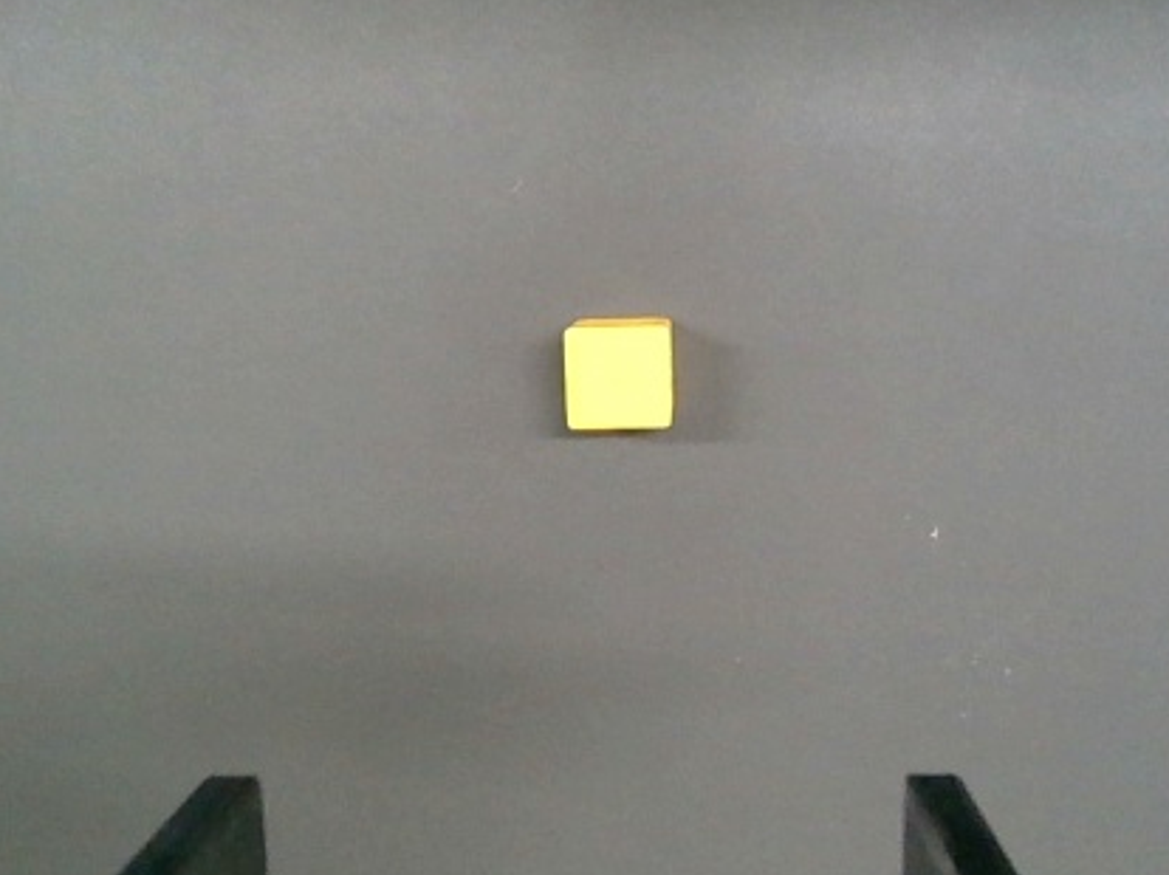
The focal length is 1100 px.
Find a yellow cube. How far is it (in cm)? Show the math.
Position in the image: (616, 359)
Endpoints: (619, 320), (619, 430)
Apparent size = 430 − 320 = 110 px
Real size ≈ 5.3 cm
Distance = focal length × real size / apparent size = 1100 × 5.3 / 110 = 53.0 cm
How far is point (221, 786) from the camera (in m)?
0.151
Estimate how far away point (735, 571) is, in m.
0.592
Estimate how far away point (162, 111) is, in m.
0.570
